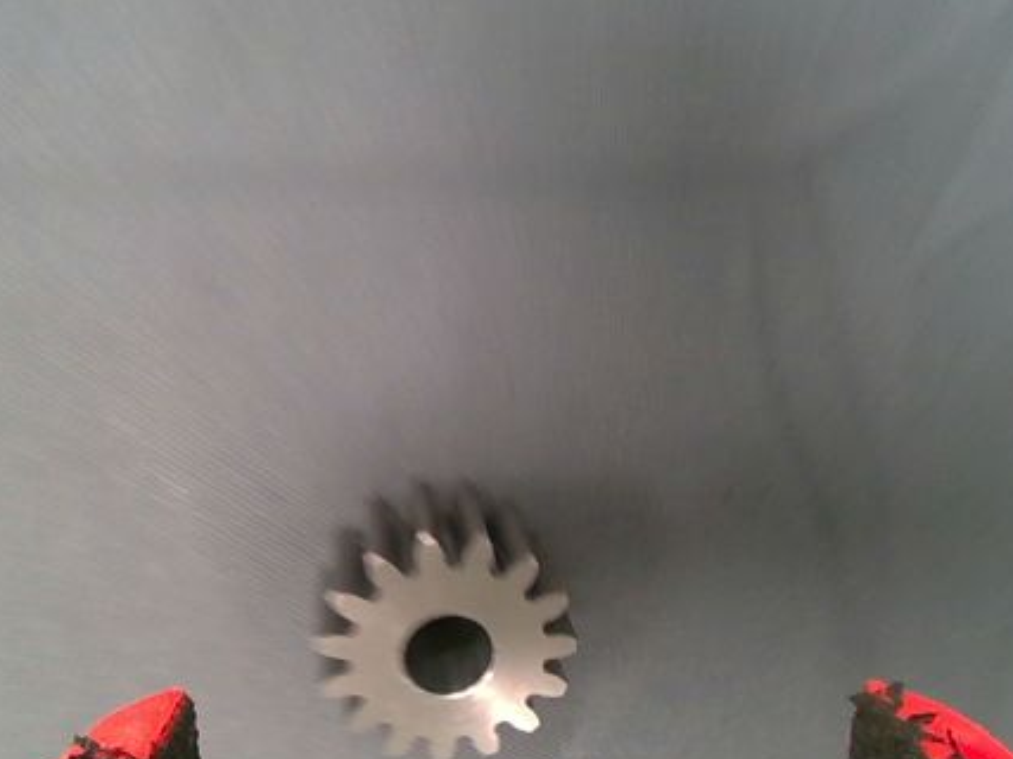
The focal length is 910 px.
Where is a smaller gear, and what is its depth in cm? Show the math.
Location: (447, 651)
Endpoints: (387, 728), (521, 526)
Apparent span = √((521 - 387)² + (728 - 526)²) = 242 px
True span ≈ 4.0 cm
Distance = focal length × true span / apparent span = 910 × 4.0 / 242 = 15.0 cm
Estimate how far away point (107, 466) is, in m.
0.154
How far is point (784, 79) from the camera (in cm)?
14.5
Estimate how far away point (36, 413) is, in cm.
14.9
